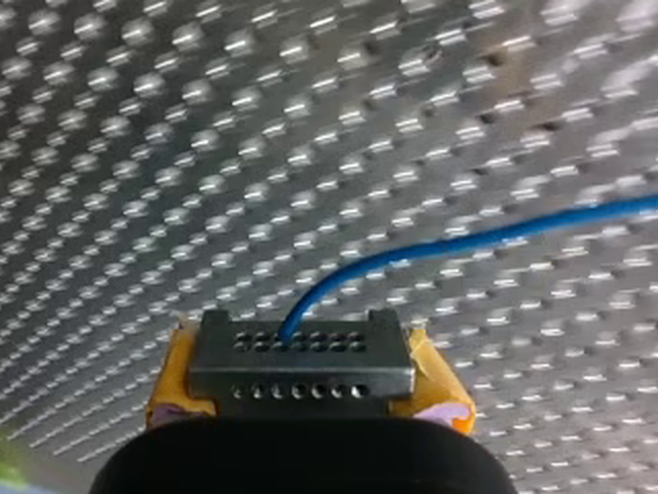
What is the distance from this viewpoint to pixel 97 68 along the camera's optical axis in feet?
0.77

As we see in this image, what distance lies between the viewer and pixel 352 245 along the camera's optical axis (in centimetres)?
25.2

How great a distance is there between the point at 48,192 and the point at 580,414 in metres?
0.26

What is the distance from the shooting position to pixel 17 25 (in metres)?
0.23

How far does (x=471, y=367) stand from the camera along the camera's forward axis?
0.897 ft

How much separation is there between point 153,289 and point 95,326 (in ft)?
0.19

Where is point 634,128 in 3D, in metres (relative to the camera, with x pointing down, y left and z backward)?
(-0.036, -0.093, -0.198)

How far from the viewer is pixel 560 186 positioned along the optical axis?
0.21 metres

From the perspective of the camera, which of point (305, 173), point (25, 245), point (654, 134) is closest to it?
point (654, 134)

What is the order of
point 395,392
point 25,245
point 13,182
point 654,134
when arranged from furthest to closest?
point 25,245 → point 13,182 → point 654,134 → point 395,392

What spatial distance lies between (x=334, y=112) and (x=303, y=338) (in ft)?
0.40

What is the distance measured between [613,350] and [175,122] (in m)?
0.19

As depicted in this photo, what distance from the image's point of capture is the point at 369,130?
0.22 meters

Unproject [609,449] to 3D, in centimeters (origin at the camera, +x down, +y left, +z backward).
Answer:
(8.9, -12.3, -28.0)

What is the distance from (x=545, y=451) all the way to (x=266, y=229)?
0.543 ft

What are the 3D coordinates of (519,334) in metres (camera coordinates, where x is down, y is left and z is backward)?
(0.035, -0.077, -0.256)

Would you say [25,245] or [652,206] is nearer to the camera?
[652,206]

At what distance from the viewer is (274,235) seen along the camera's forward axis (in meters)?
0.26

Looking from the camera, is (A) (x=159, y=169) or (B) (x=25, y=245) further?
(B) (x=25, y=245)

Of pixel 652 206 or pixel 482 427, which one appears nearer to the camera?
pixel 652 206

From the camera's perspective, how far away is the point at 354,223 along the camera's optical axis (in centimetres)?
24.5

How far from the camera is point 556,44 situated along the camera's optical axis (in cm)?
18.9

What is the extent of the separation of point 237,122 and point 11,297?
0.19 meters
